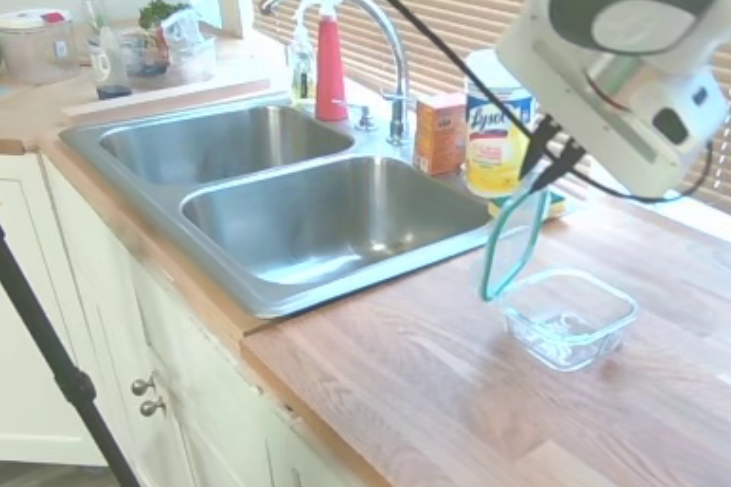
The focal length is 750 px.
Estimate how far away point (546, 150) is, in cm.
69.3
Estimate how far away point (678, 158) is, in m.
0.589
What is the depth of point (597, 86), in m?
0.593
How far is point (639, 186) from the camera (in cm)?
64.0
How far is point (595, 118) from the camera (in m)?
0.628
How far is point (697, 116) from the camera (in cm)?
56.9
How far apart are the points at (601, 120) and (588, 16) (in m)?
0.177
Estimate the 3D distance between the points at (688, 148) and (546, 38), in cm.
15.0
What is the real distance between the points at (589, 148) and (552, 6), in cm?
20.3
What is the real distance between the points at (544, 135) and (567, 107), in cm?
4.9
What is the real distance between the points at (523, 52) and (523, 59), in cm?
0.7
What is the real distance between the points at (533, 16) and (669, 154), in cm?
15.7
